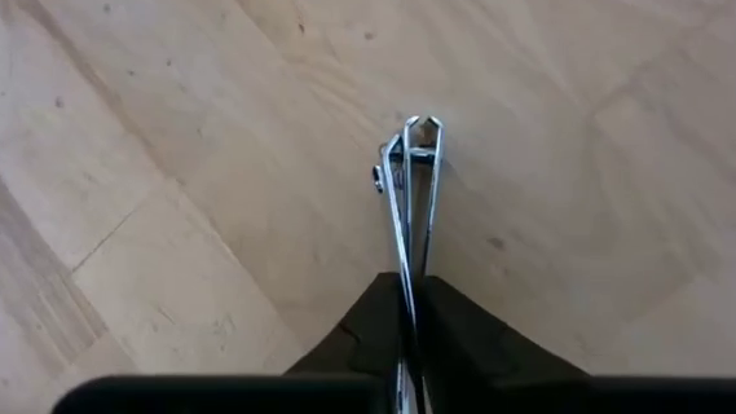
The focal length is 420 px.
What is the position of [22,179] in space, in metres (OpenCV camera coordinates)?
(-0.074, -0.006, 0.088)

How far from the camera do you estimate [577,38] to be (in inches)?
3.12

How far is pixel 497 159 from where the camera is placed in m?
0.08

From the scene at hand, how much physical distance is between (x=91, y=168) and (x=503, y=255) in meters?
0.09

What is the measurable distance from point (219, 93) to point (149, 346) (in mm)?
55

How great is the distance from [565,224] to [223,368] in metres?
0.07

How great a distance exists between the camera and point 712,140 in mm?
78

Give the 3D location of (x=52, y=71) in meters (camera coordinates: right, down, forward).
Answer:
(-0.067, -0.028, 0.087)

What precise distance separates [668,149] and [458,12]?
47 millimetres

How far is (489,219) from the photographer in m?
0.08

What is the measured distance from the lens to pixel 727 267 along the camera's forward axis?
0.08 meters

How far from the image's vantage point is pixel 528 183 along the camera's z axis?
0.08 meters

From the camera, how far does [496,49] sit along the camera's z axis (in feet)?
0.26

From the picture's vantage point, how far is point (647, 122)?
0.259 ft
